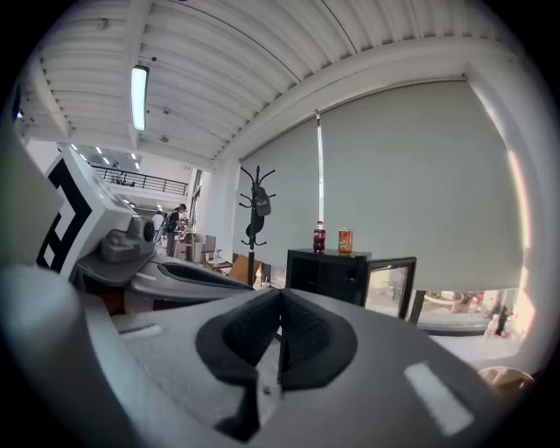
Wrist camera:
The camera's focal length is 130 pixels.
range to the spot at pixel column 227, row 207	7.8 feet
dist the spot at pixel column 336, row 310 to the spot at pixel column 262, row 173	6.8 feet
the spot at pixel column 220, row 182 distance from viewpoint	8.7 feet
